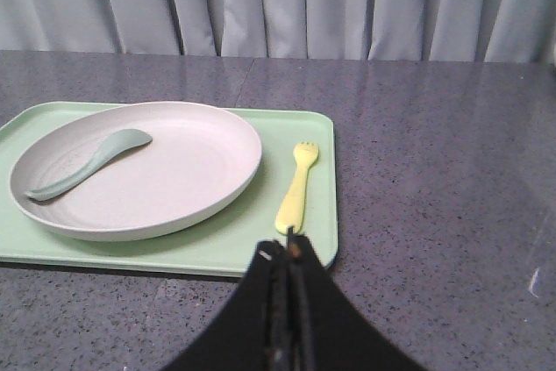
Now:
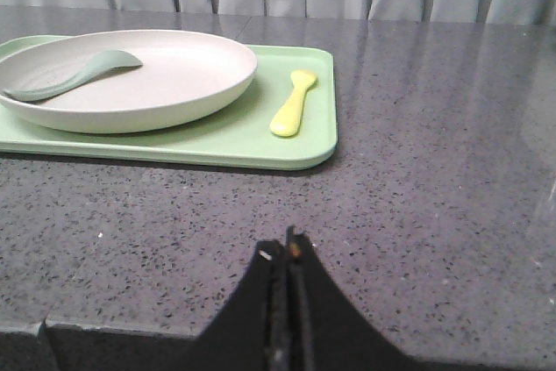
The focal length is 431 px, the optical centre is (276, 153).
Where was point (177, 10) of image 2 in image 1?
[181, 53]
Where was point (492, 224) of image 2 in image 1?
[480, 347]
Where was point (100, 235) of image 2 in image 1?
[124, 369]
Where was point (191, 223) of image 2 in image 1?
hidden
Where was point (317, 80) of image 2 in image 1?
[318, 154]
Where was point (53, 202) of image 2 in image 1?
[78, 326]
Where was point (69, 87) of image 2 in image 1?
[85, 176]
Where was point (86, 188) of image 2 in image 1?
[107, 307]
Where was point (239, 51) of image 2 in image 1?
[244, 128]
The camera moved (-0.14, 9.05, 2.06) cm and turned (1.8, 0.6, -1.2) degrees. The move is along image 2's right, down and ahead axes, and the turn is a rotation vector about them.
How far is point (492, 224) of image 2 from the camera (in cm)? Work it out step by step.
Match in image 1: (480, 347)
Lens distortion: small
Corrected for the turn = (480, 347) rotated by (-1.8, -0.6, 1.2) degrees = (473, 367)
Parallax in y = 367 − 224 = 143 px
Pixels from centre = 367 − 153 = 214 px
Depth = (focal length × move down − pixels from centre × move ahead) ÷ parallax = (431 × 9.05 − 214 × 2.06) ÷ 143 = (3900.55 − 440.84) ÷ 143 = 3459.71 ÷ 143 = 24.2 cm
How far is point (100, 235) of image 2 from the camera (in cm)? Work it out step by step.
Match in image 1: (124, 369)
Lens distortion: small
Corrected for the turn = (124, 369) rotated by (-1.8, -0.6, 1.2) degrees = (112, 384)
Parallax in y = 384 − 235 = 149 px
Pixels from centre = 384 − 153 = 231 px
Depth = (focal length × move down − pixels from centre × move ahead) ÷ parallax = (431 × 9.05 − 231 × 2.06) ÷ 149 = (3900.55 − 475.86) ÷ 149 = 3424.69 ÷ 149 = 23.0 cm
